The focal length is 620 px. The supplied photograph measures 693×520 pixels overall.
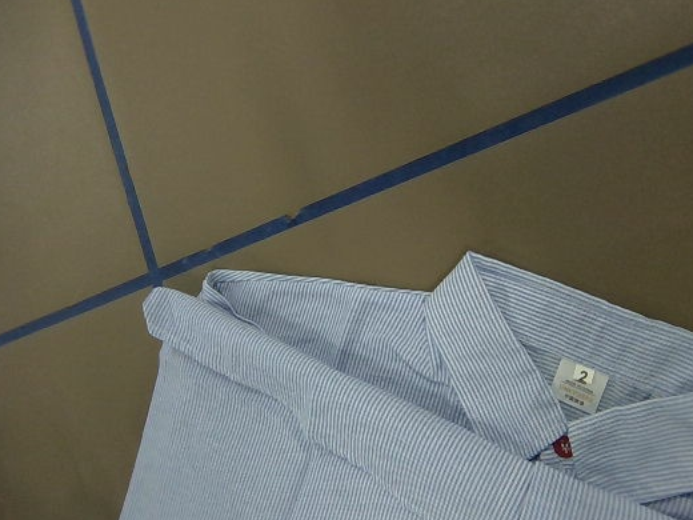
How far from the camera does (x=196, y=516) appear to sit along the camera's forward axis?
17.71 inches

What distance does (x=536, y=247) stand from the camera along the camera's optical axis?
1.110 ft

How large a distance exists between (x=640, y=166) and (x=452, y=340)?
0.14 m

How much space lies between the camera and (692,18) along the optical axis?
29.7 centimetres

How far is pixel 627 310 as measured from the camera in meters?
0.31

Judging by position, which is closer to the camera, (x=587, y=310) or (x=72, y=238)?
(x=587, y=310)

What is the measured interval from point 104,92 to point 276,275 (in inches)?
8.26

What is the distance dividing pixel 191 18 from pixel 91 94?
109 millimetres

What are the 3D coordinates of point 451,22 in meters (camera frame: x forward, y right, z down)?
(0.351, 0.060, -0.138)

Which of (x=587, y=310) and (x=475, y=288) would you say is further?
(x=475, y=288)

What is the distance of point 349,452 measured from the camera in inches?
15.30

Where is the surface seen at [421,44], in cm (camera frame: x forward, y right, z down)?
(35.9, 4.4, -12.7)

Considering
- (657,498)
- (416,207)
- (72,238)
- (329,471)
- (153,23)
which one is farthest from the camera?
(72,238)

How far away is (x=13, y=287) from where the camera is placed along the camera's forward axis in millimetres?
534

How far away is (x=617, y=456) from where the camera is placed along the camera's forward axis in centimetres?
31.7

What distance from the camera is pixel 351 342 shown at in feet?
1.26

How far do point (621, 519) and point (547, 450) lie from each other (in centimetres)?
4.8

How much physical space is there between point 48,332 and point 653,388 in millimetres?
450

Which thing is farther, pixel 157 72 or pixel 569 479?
pixel 157 72

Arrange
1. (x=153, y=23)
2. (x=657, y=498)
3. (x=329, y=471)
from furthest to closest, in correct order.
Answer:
1. (x=153, y=23)
2. (x=329, y=471)
3. (x=657, y=498)

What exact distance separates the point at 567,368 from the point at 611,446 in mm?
44

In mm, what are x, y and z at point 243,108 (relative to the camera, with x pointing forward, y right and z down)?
(417, -70, -102)

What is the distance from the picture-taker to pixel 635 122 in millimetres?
311
